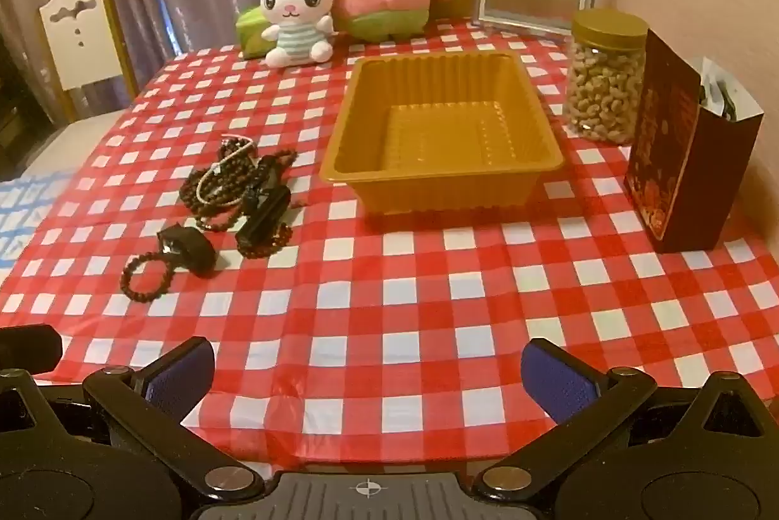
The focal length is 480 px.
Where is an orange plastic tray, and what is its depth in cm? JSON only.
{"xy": [433, 131], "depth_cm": 54.1}
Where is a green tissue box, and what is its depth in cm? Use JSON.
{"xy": [250, 25], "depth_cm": 75.2}
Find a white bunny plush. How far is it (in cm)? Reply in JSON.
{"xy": [296, 2], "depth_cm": 67.2}
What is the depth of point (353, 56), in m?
0.743
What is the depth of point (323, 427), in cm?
29.4
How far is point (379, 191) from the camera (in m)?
0.414
